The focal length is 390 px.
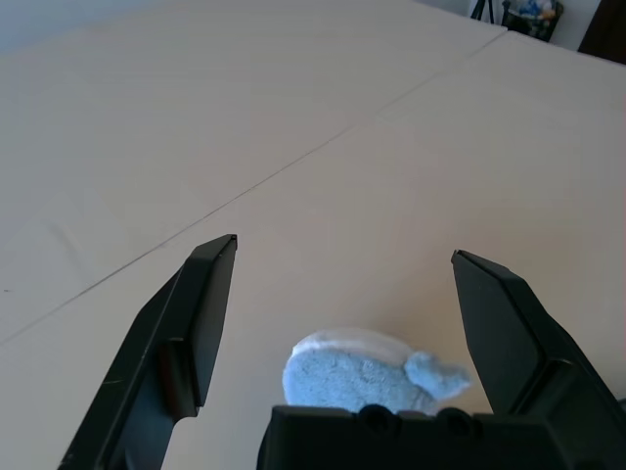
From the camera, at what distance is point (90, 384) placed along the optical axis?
286mm

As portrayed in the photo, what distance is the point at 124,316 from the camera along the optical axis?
0.319 m

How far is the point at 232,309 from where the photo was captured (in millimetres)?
318
